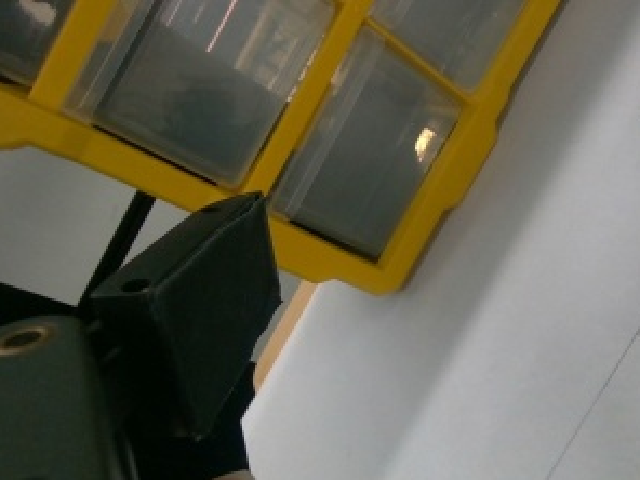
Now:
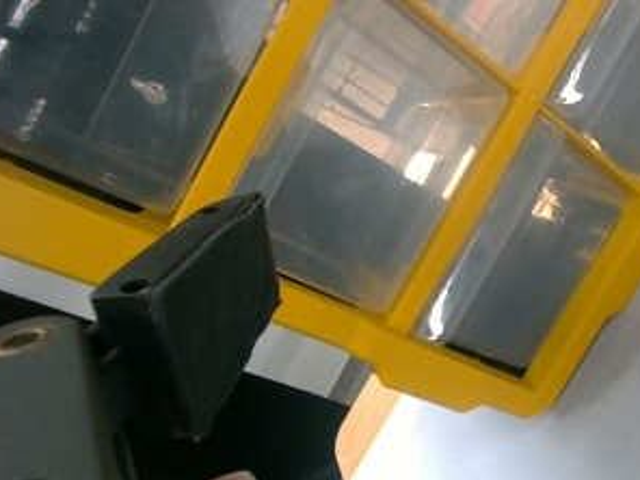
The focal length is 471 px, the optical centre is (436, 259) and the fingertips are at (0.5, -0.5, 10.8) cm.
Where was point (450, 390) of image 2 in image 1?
[302, 262]
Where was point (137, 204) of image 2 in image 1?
[8, 77]
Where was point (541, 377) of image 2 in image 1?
[388, 258]
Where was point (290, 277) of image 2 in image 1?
[141, 147]
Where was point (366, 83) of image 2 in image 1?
out of view
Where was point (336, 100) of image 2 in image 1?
out of view
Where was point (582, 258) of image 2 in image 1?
[421, 158]
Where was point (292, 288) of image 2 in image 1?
[146, 156]
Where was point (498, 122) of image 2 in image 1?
[327, 28]
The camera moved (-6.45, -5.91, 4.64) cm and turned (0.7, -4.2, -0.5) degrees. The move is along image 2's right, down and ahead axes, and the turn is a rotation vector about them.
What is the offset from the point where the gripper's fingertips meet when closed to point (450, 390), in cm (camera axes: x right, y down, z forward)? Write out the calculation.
Same point in image 1: (302, 262)
Lens distortion: small
Corrected for the turn = (302, 262) rotated by (-0.7, 4.2, 0.5) degrees = (339, 267)
Shift in y = 267 - 390 = -123 px
Pixels from centre = 267 - 259 = 8 px
Depth = (focal length * move down - pixels from centre * move ahead) / shift = (471 * (-5.91) - 8 * 4.64) / (-123) = (-2783.61 - 37.12) / (-123) = -2820.73 / (-123) = 22.9 cm
Right of the camera = (x - centre x) * depth / focal length = (450 - 436) * 22.9 / 471 = 0.7 cm
Down from the camera = (y - centre y) * depth / focal length = (390 - 259) * 22.9 / 471 = 6.4 cm
Offset = (right, down, depth) - fingertips = (0.7, 6.4, 22.9) - (0.5, -0.5, 10.8) = (0.2, 6.9, 12.1) cm
Between the fingers? no
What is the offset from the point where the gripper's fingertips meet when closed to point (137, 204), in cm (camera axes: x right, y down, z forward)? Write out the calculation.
Same point in image 1: (8, 77)
Lens distortion: small
Corrected for the turn = (8, 77) rotated by (-0.7, 4.2, 0.5) degrees = (70, 91)
Shift in y = 91 - 204 = -113 px
Pixels from centre = 91 - 259 = -168 px
Depth = (focal length * move down - pixels from centre * move ahead) / shift = (471 * (-5.91) - (-168) * 4.64) / (-113) = (-2783.61 - (-779.52)) / (-113) = -2004.09 / (-113) = 17.7 cm
Right of the camera: about -11.4 cm
Down from the camera: about -2.1 cm
Offset = (right, down, depth) - fingertips = (-11.4, -2.1, 17.7) - (0.5, -0.5, 10.8) = (-11.9, -1.6, 6.9) cm
Between the fingers? no
